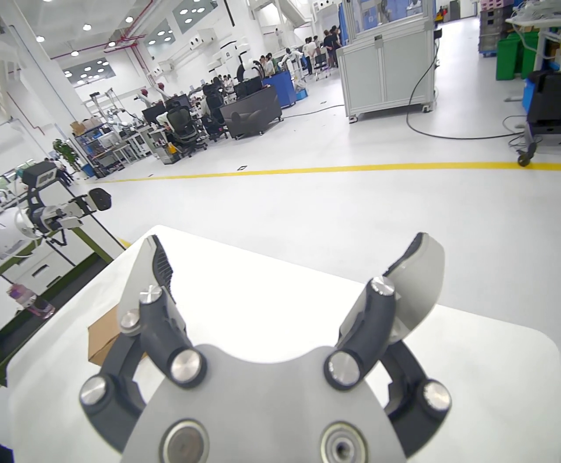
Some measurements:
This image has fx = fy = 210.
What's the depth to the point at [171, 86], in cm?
582.5

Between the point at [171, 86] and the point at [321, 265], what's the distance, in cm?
708.1

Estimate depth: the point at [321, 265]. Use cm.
111.0

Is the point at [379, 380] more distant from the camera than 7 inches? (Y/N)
Y

